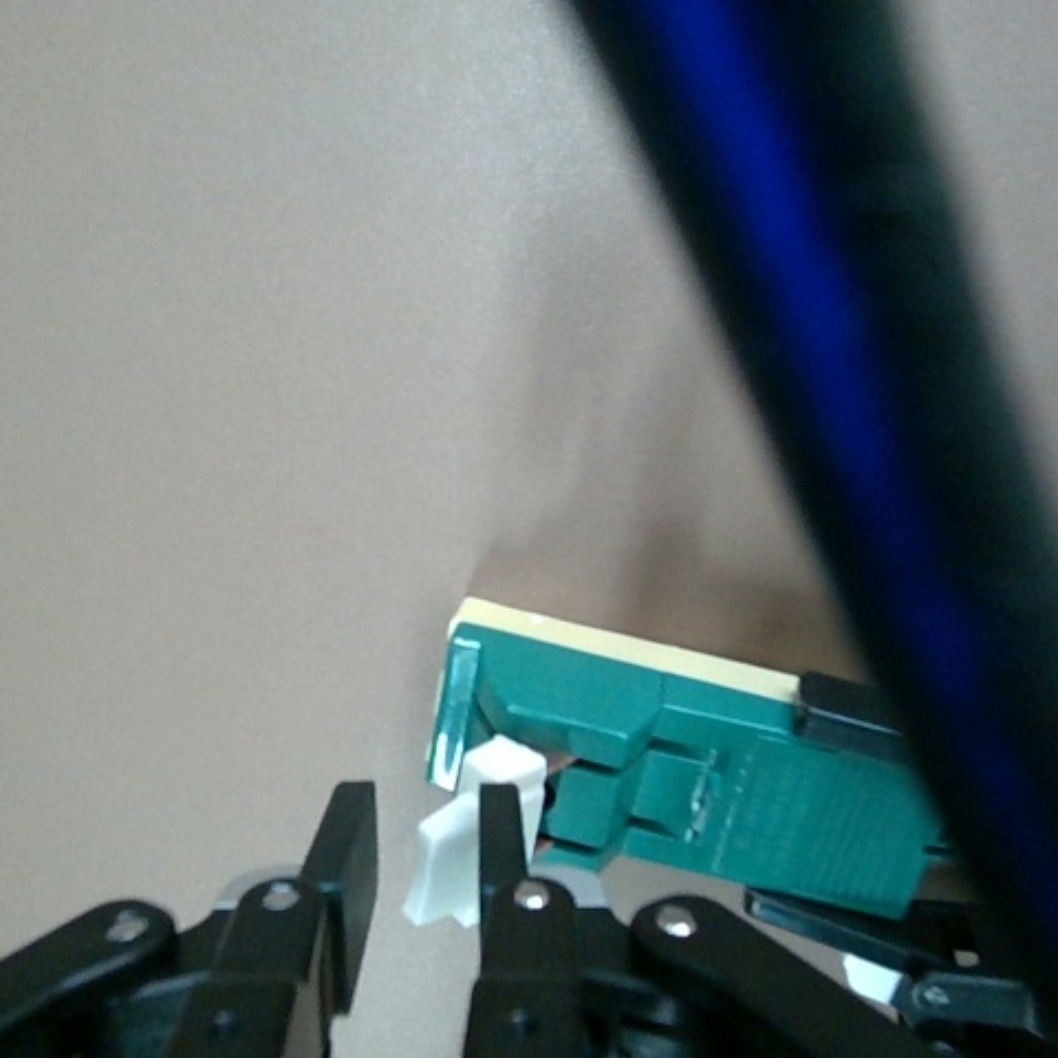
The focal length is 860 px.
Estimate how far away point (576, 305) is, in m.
0.20
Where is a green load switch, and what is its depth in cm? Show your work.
Position in the image: (688, 772)
Edges: (438, 710), (939, 833)
Apparent size = sqrt((939 - 438)^2 + (833 - 710)^2) = 516 px
Actual size: about 11.6 cm
Distance from the camera = focal length * actual size / apparent size = 860 * 11.6 / 516 = 19.3 cm
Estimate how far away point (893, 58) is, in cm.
17.2
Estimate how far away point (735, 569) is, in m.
0.21
